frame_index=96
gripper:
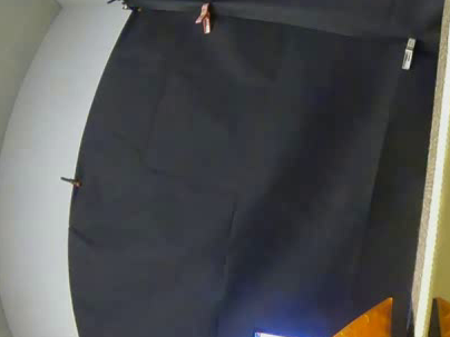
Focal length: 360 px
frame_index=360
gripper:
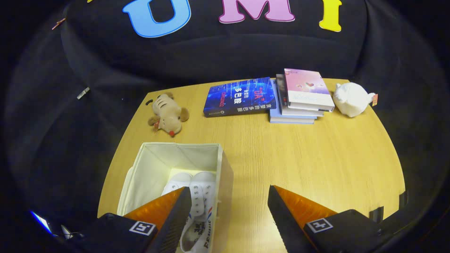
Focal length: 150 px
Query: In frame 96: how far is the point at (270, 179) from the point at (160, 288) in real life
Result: 56.3 cm
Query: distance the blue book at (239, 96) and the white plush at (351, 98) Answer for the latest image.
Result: 42.8 cm
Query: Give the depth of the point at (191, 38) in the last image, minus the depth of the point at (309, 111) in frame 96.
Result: -47.6 cm
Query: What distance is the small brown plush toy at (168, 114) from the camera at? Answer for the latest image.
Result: 56.5 cm
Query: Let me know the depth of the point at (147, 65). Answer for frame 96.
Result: 133.6 cm
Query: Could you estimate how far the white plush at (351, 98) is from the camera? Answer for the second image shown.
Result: 40.9 cm
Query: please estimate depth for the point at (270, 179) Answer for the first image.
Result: 110.3 cm
